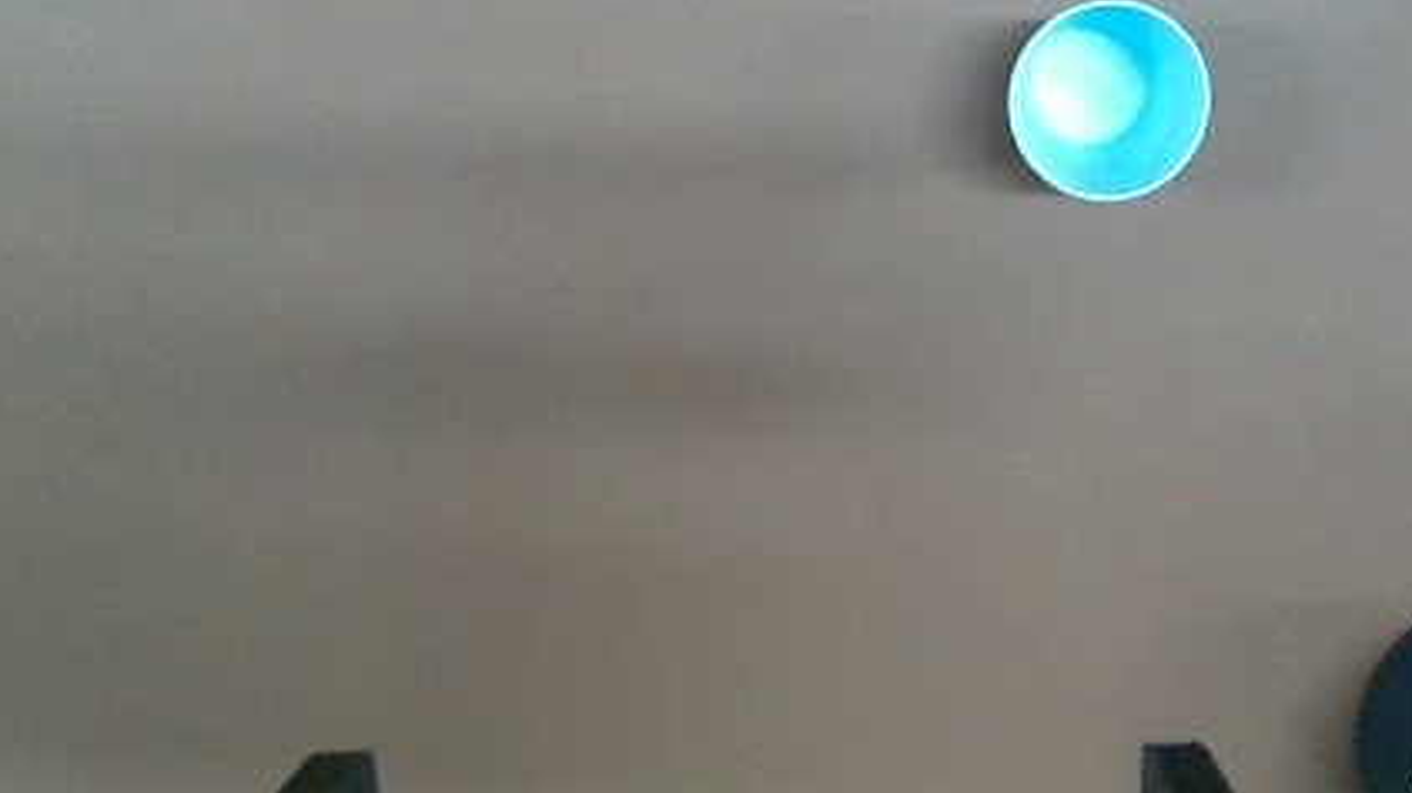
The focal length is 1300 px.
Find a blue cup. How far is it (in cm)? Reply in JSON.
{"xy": [1105, 95], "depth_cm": 55.7}
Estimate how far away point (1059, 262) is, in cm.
58.8
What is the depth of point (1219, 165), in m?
0.572
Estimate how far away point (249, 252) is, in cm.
61.6
